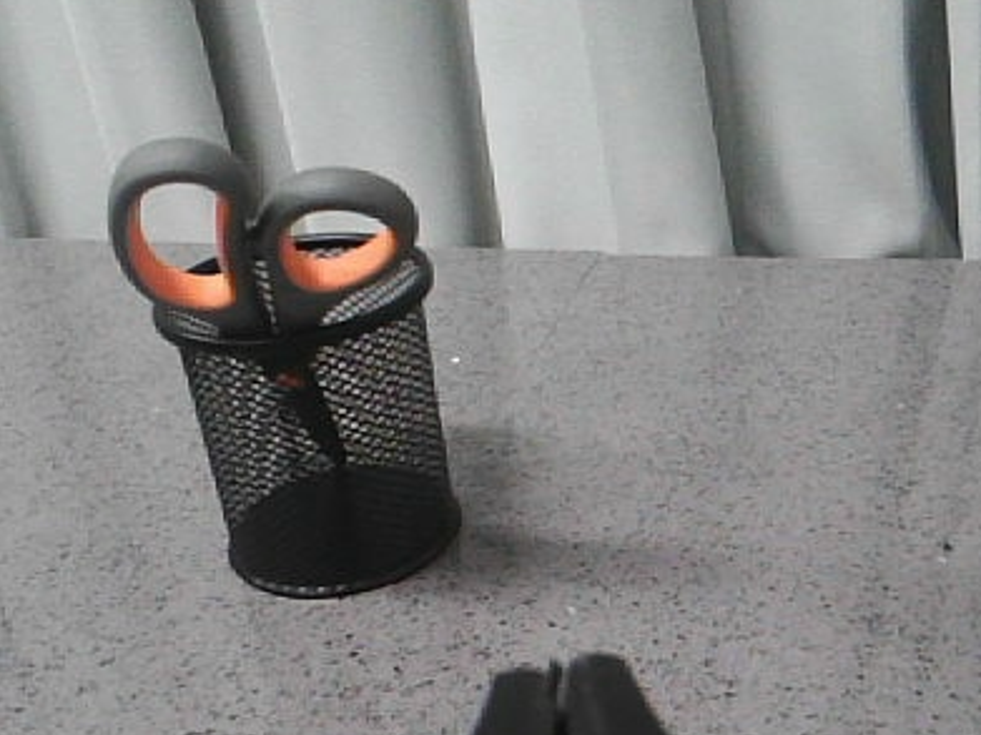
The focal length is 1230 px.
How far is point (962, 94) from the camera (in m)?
0.606
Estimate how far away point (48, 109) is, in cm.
75.3
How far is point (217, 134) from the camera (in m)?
0.715
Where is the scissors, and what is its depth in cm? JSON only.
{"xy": [269, 284], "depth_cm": 33.9}
